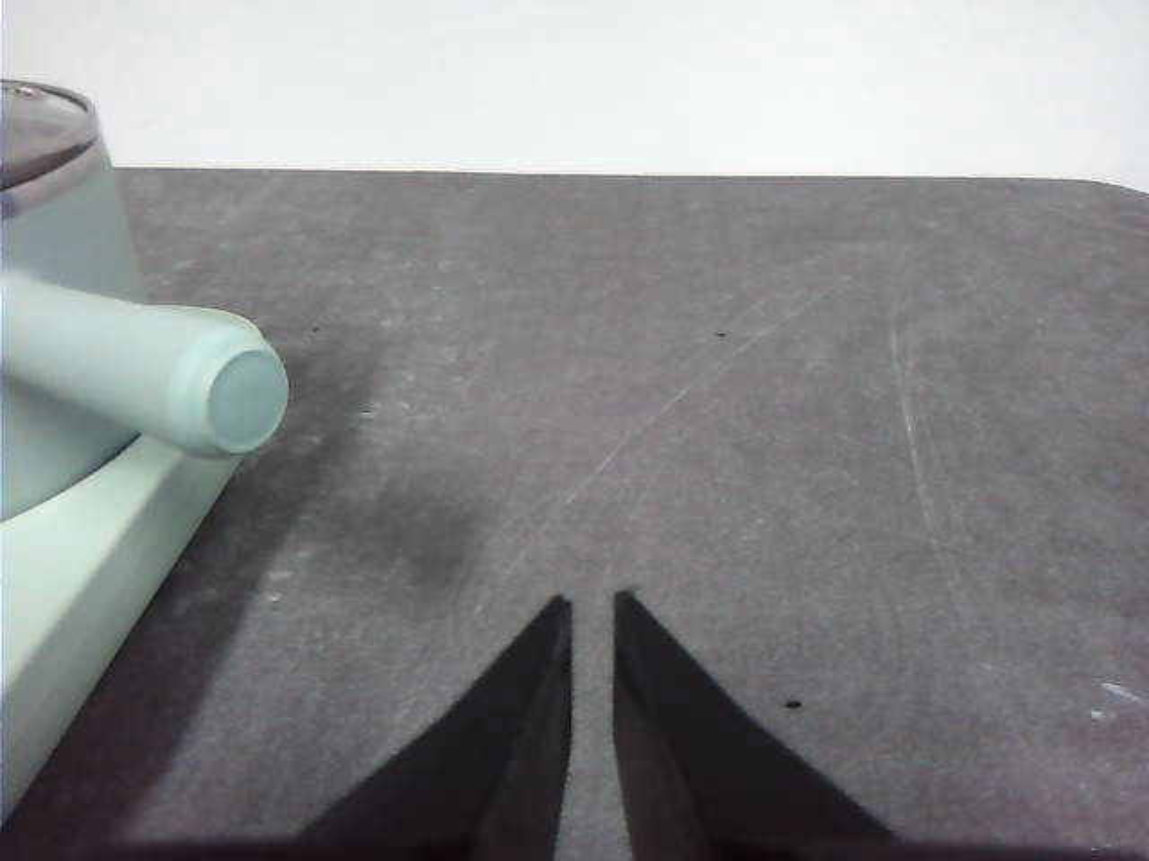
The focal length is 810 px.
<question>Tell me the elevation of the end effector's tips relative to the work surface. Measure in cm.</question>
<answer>11.5 cm.</answer>
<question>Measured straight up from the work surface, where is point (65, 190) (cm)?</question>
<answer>13.5 cm.</answer>
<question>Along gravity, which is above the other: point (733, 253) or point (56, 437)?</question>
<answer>Point (56, 437).</answer>
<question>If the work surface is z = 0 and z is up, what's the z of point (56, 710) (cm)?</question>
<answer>3.3 cm.</answer>
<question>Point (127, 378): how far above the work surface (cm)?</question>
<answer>11.3 cm.</answer>
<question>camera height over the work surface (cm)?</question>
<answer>20.9 cm.</answer>
